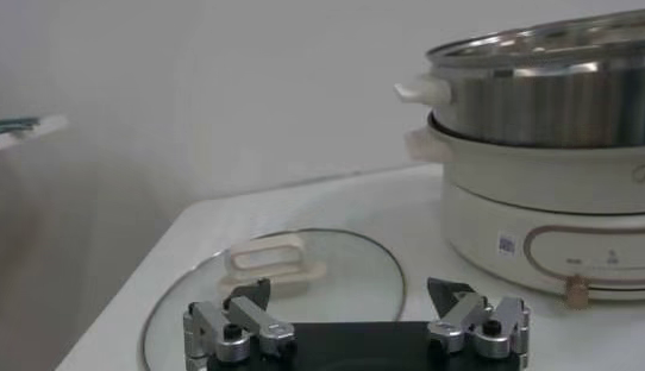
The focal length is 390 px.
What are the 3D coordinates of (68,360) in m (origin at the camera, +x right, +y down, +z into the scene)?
(-0.256, 0.176, 0.390)

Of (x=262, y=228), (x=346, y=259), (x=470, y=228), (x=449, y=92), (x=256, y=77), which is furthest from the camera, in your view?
(x=256, y=77)

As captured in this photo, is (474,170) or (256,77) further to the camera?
(256,77)

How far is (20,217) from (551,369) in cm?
91.6

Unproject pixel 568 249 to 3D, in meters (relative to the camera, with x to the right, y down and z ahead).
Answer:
(0.204, 0.053, 0.318)

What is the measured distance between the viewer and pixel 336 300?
404mm

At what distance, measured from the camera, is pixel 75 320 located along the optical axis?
86.8cm

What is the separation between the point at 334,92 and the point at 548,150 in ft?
1.42

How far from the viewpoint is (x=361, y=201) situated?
0.62 m

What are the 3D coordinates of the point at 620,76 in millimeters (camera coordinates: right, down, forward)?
(199, -73, 256)

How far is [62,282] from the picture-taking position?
832 millimetres

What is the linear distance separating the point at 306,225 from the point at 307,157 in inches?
7.09

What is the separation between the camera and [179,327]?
0.41 m

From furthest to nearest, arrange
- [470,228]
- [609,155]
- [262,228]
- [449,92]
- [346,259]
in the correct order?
[262,228]
[346,259]
[470,228]
[449,92]
[609,155]

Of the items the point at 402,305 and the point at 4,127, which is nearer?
the point at 402,305

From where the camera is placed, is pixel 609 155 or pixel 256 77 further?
pixel 256 77

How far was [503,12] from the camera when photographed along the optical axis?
622 millimetres

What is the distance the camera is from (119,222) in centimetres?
77.8

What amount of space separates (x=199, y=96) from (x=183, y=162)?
0.13 metres

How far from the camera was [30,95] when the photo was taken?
69.2cm

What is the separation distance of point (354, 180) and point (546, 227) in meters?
0.41

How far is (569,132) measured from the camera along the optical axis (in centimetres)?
28.3

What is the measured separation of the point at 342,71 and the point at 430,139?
0.30m
